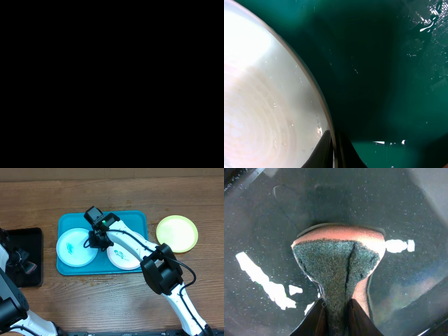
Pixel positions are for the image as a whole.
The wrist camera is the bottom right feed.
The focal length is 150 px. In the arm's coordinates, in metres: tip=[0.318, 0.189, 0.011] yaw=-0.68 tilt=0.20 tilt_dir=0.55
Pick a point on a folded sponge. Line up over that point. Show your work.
Folded sponge: at (337, 261)
Where the gripper would land: (334, 292)
Error right in the picture ≈ -0.001 m
Error up in the picture ≈ 0.033 m
Picture right, in the arm's axes = (cos(yaw), sin(yaw)) = (cos(-0.68), sin(-0.68)) = (0.778, -0.629)
Picture up, in the arm's axes = (-sin(yaw), cos(yaw)) = (0.629, 0.778)
Move = error right · picture right + error up · picture up = -0.001 · (0.778, -0.629) + 0.033 · (0.629, 0.778) = (0.020, 0.026) m
New position = tip + move = (0.318, 0.189) + (0.020, 0.026) = (0.338, 0.215) m
Distance to move = √(0.020² + 0.026²) = 0.033 m
Lined up to begin with (within 0.02 m)? 0.033 ≥ 0.02, so no
